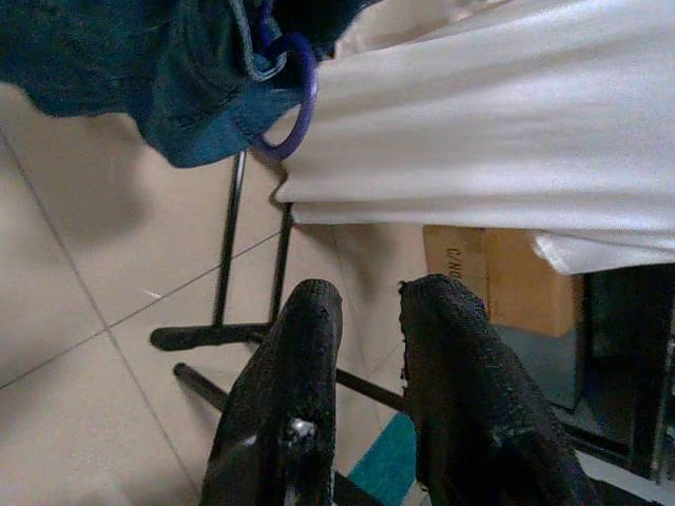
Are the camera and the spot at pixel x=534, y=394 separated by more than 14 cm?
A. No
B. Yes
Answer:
A
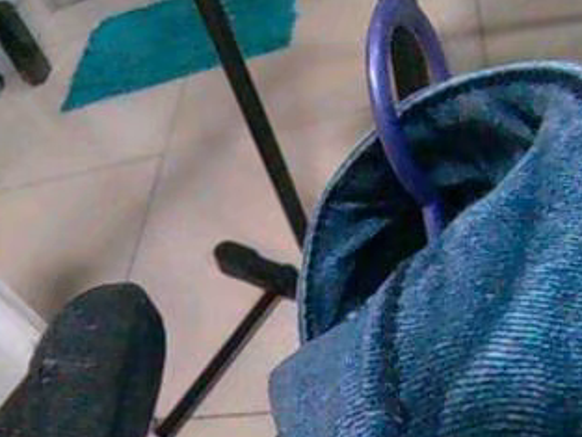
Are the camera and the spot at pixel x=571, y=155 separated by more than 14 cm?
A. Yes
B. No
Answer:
B
